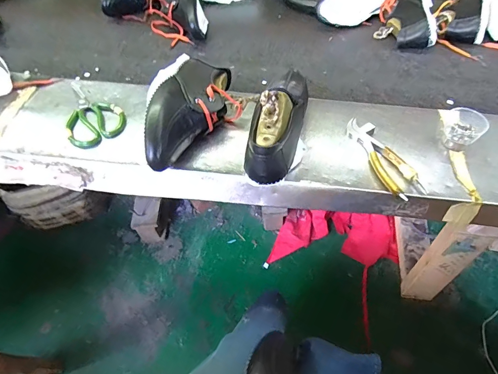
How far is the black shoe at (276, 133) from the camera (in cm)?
53.8
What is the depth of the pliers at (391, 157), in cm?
55.3
